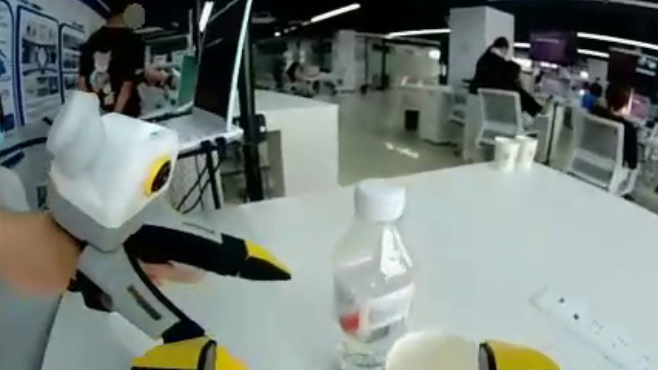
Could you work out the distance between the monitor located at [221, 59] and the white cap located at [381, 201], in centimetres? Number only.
50.6
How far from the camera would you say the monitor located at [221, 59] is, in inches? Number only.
21.3
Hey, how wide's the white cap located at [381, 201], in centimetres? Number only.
3.0
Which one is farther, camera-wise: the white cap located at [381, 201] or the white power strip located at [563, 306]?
white power strip
